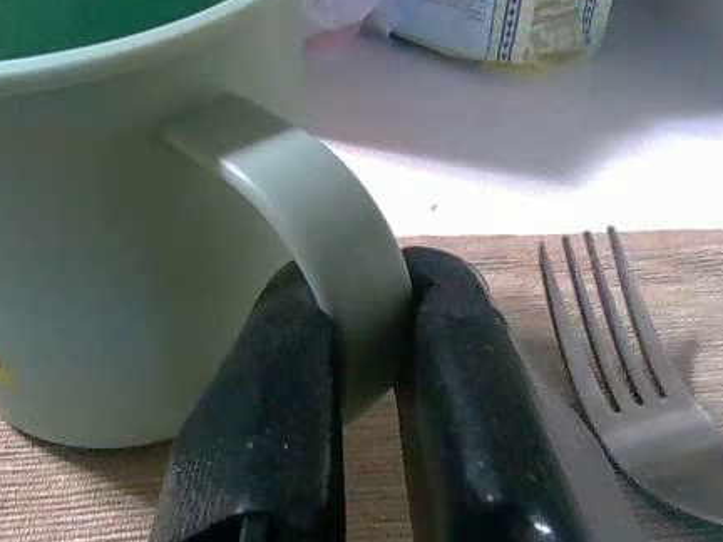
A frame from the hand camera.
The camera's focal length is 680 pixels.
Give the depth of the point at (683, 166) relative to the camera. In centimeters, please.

22.7 centimeters from the camera.

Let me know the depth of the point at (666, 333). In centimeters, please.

Maybe 16.1 centimeters.

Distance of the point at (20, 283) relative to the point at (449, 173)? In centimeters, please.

roughly 14.4 centimeters

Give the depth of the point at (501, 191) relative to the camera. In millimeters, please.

About 207 millimeters.

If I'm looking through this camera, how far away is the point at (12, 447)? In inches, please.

Around 4.9 inches.

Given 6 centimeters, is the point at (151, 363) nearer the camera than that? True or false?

False.

